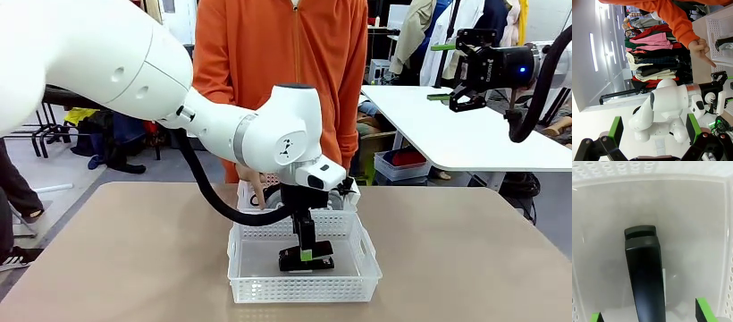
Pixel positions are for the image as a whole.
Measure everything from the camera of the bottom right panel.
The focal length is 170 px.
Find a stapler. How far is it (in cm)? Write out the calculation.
Pixel: (645, 281)
Edges: (631, 283), (663, 278)
Span in the image = √((663 - 631)² + (283 - 278)²) = 32 px
True span ≈ 2.7 cm
Depth = focal length · true span / span in the image = 170 · 2.7 / 32 = 14.3 cm
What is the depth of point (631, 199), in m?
0.168
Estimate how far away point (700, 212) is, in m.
0.176
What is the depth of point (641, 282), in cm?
14.3
